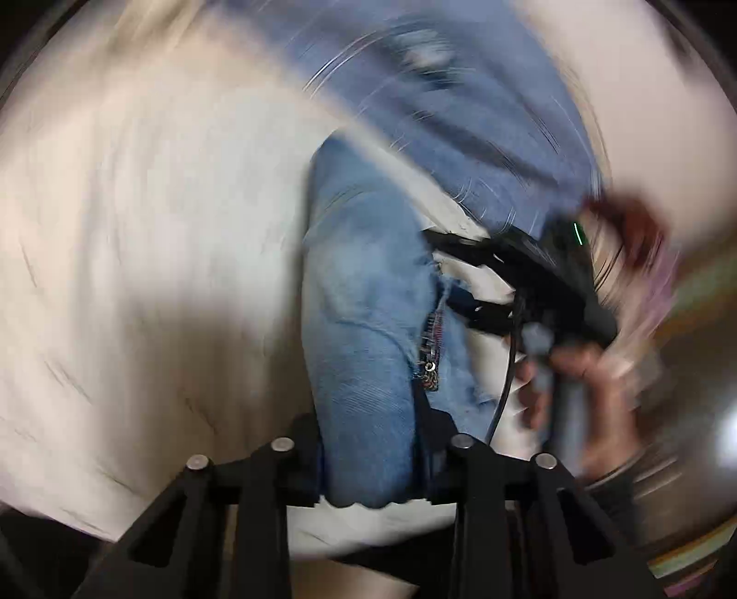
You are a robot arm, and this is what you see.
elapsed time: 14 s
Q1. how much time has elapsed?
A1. 14 seconds

Q2. The point at 394,408 or the point at 531,267: which one is farther away from the camera?
A2. The point at 531,267.

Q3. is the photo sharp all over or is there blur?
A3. lots of swirling motion blur

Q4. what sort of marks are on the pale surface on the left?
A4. faint, blurry dark streaks

Q5. How far is the folded blue jeans near 363,322 from me, looking through this camera? Give it in cm.
A5. About 10.9 cm.

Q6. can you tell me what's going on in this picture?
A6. a wrist or hand-held gripper has its black jaws around some folded blue denim on a pale cloth, while a hand on the right holds another black gripper-like device near it.

